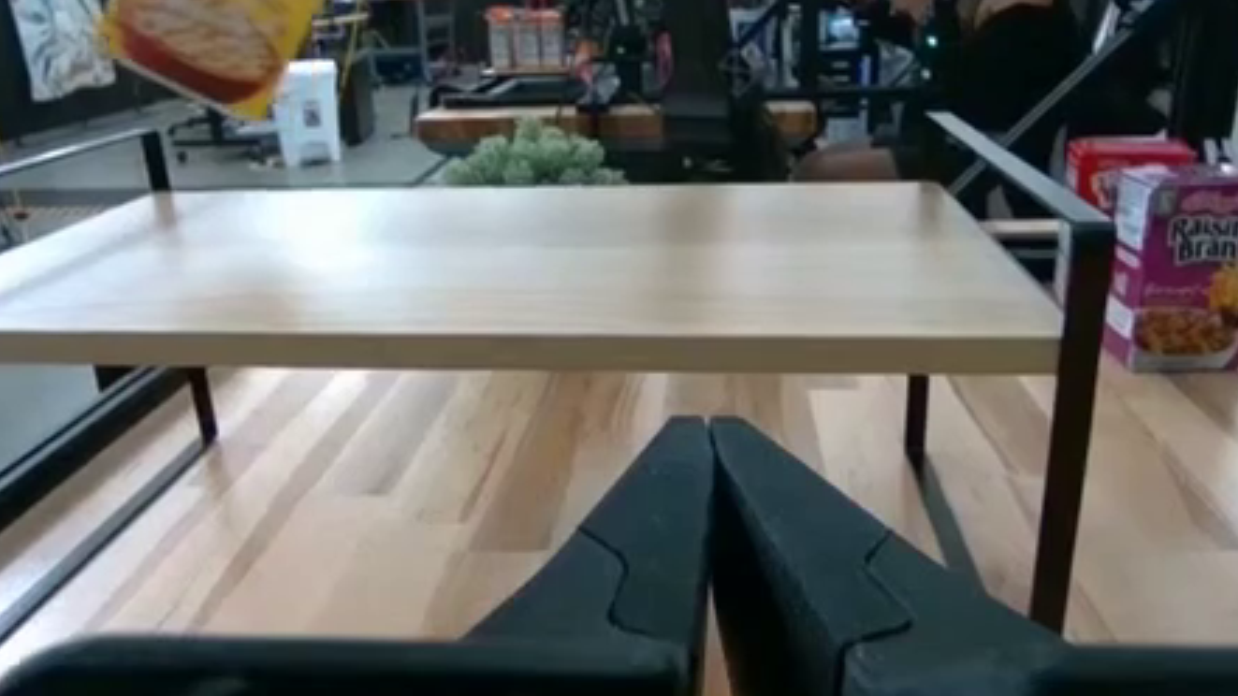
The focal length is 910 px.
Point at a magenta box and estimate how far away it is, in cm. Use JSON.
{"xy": [1197, 209], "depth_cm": 54.1}
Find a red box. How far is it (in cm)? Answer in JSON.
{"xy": [1104, 155], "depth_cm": 62.7}
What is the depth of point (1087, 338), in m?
0.25
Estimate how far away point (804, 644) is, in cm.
6.7
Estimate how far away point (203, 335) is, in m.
0.29
